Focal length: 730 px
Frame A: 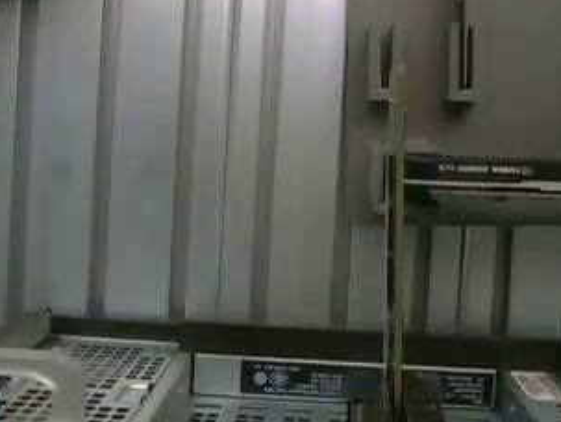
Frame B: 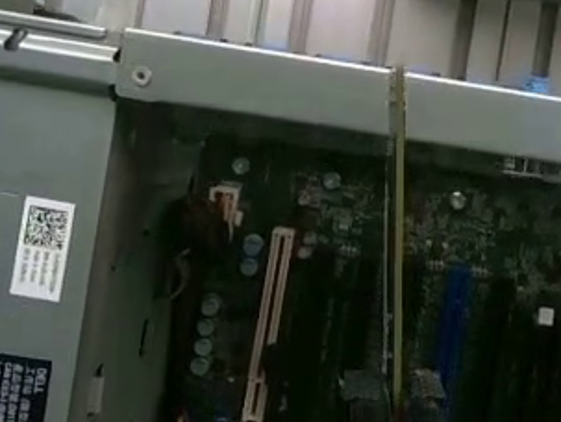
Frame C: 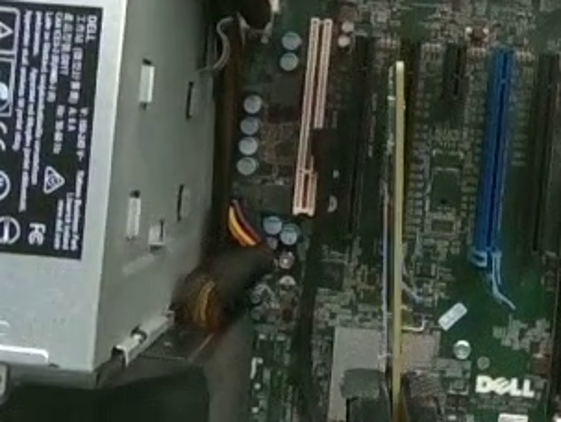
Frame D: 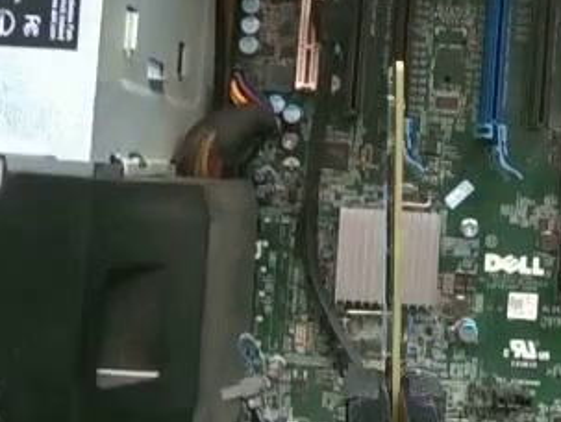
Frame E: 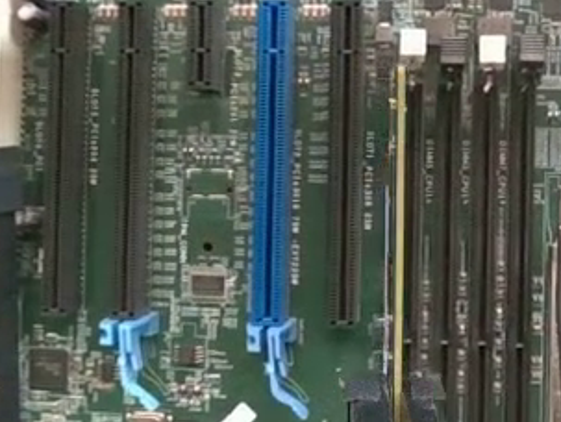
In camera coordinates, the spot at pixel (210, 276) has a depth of 8.5 inches.
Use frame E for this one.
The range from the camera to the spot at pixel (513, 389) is 7.9 inches.
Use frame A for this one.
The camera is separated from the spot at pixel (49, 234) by 14.4 inches.
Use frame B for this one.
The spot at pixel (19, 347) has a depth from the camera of 7.8 inches.
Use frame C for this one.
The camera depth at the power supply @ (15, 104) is 7.5 inches.
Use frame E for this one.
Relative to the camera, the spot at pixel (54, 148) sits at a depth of 8.3 inches.
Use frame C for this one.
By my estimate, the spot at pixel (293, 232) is 12.8 inches from the camera.
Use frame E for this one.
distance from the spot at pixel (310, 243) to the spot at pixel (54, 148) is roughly 3.0 inches
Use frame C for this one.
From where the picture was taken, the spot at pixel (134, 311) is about 9.0 inches away.
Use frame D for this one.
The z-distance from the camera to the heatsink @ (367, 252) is 12.4 inches.
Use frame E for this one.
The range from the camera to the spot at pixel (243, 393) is 8.5 inches.
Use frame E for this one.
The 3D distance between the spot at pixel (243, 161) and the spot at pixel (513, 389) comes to 3.9 inches.
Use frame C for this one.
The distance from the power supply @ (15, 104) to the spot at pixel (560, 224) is 9.2 inches.
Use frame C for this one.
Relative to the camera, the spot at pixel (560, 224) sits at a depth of 12.6 inches.
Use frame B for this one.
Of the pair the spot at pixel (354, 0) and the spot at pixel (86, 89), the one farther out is the spot at pixel (354, 0).
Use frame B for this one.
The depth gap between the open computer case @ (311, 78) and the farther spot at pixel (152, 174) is 2.5 inches.
